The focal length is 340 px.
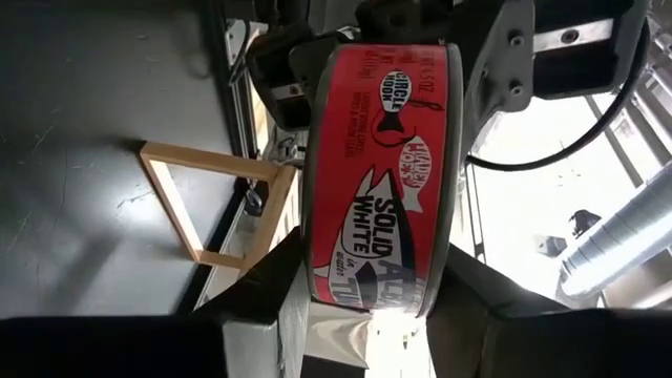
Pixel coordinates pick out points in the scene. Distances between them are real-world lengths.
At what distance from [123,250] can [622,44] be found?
1.435ft

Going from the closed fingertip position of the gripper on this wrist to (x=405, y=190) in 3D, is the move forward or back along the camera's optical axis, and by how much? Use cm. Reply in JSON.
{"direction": "back", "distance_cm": 3.0}

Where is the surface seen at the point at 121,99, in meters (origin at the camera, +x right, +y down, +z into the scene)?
(-0.201, -0.082, 0.319)

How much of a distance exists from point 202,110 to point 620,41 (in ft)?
1.51

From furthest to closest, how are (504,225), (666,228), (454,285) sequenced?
1. (504,225)
2. (666,228)
3. (454,285)

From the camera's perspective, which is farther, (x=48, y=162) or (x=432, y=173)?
(x=48, y=162)

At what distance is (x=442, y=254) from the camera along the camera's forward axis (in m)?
0.08

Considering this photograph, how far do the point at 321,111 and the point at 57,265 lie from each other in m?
0.32

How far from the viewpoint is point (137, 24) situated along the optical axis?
319 mm

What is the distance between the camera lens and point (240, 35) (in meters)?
0.50

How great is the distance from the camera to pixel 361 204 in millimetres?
81

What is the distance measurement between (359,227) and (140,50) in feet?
1.14

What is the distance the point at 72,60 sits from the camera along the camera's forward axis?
0.854 feet

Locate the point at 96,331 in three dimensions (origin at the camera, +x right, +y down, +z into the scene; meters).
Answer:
(-0.025, 0.015, 0.035)

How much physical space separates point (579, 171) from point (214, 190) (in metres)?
3.38

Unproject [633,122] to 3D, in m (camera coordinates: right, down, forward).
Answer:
(2.452, -0.526, 2.772)

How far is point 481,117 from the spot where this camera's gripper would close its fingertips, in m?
0.09

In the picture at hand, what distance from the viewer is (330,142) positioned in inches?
3.25

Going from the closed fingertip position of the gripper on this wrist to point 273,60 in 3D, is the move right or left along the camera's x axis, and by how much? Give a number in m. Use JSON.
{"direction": "left", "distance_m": 0.045}

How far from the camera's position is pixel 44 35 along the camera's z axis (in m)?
0.23

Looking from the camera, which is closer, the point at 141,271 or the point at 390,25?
the point at 390,25

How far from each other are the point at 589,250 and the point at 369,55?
2853 millimetres

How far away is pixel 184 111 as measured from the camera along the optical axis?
0.43 meters

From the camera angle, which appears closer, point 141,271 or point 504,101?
point 504,101

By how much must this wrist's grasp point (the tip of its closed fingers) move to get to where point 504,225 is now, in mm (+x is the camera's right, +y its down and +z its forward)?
(1570, 341, 3060)

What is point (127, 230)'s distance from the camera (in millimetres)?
370

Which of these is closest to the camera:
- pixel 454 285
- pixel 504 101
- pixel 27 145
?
pixel 454 285
